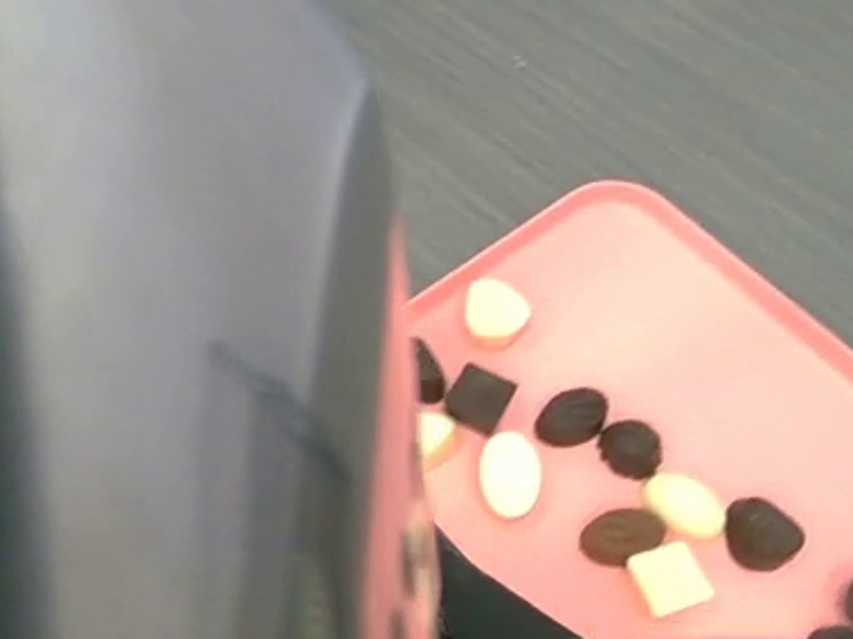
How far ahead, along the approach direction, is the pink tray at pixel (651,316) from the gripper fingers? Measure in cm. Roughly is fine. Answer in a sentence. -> The remaining forward travel before the fingers are even with the pink tray at pixel (651,316) is 24cm.
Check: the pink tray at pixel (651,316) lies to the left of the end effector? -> No
